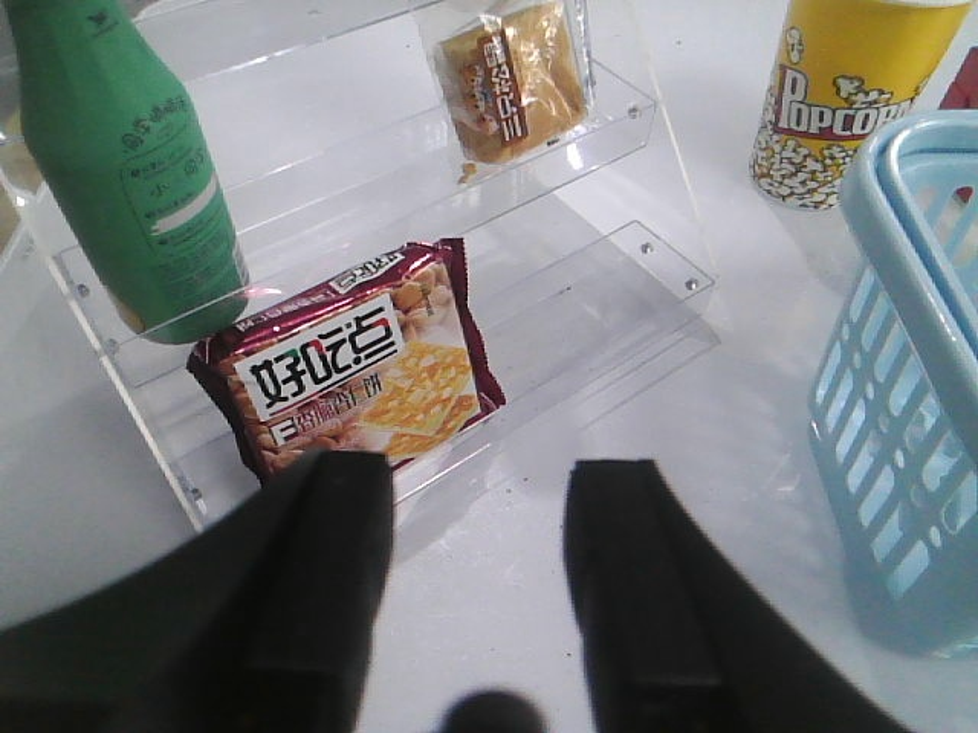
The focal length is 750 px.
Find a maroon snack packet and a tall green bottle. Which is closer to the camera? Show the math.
Maroon snack packet: at (369, 362), depth ≈ 37.6 cm
Tall green bottle: at (113, 136), depth ≈ 28.7 cm
Comparison: 28.7 < 37.6
Closer: tall green bottle
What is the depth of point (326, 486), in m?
0.105
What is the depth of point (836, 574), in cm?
40.4
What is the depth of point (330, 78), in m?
0.712
